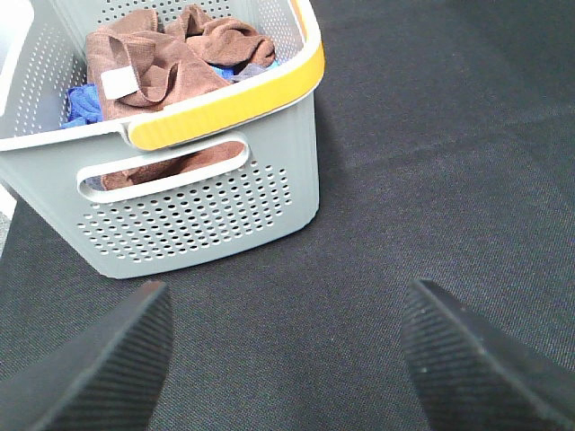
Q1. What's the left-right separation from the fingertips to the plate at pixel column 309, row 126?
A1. Not in this picture.

